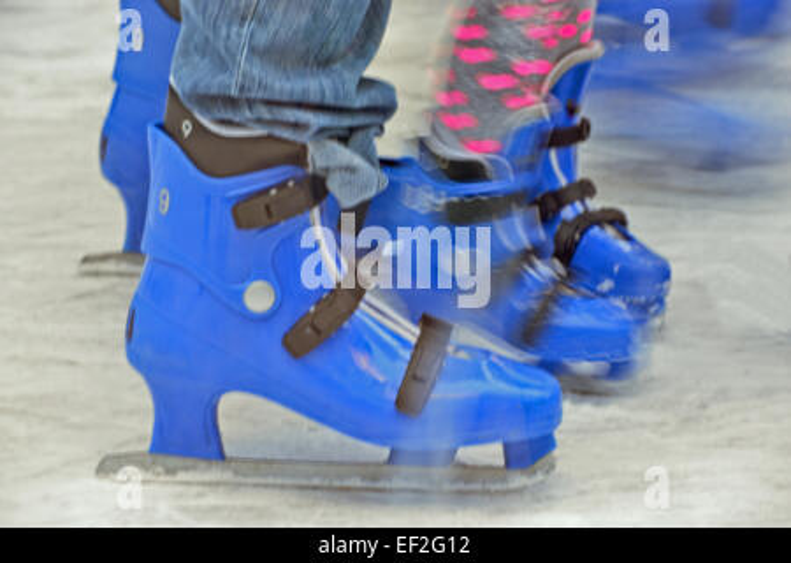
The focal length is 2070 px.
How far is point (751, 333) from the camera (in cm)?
166.2
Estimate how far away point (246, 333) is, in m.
1.33
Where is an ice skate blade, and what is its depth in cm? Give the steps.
Location: (322, 474)
Opposite edges: (97, 470), (544, 477)
Size in the image = sqrt((544 - 97)**2 + (477 - 470)**2) = 447 px
Actual size ~ 29.1 cm
Distance = focal length * actual size / size in the image = 2070 * 29.1 / 447 = 134.8 cm
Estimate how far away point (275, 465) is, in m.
1.36
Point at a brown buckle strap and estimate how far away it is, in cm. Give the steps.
Location: (424, 366)
Opposite edges: (408, 416), (438, 319)
Size in the image = sqrt((438 - 408)**2 + (416 - 319)**2) = 102 px
Actual size ~ 6.6 cm
Distance = focal length * actual size / size in the image = 2070 * 6.6 / 102 = 133.9 cm
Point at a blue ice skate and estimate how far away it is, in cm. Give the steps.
Location: (308, 338)
Opposite edges: (143, 247), (540, 465)
Size in the image = sqrt((540 - 143)**2 + (465 - 247)**2) = 453 px
Actual size ~ 29.2 cm
Distance = focal length * actual size / size in the image = 2070 * 29.2 / 453 = 133.4 cm
